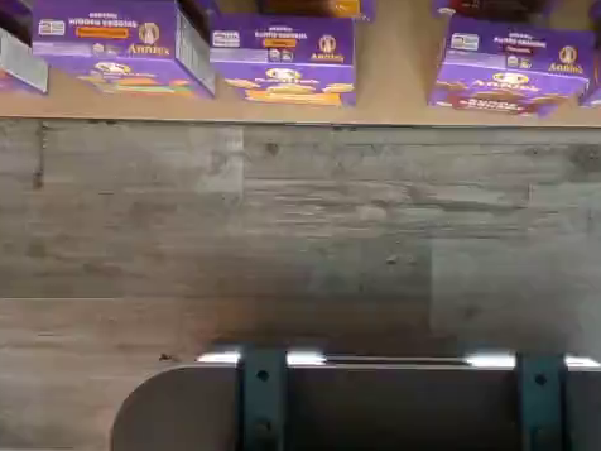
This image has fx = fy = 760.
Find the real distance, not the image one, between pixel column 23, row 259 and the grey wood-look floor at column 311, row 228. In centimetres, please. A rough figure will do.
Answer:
38cm
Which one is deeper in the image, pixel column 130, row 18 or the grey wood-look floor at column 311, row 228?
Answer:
the grey wood-look floor at column 311, row 228
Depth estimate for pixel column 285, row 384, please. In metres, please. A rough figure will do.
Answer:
0.63m
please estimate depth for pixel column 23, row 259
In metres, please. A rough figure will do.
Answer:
1.02m
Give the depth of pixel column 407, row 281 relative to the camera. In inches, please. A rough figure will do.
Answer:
38in
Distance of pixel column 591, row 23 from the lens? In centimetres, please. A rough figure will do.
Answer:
87cm
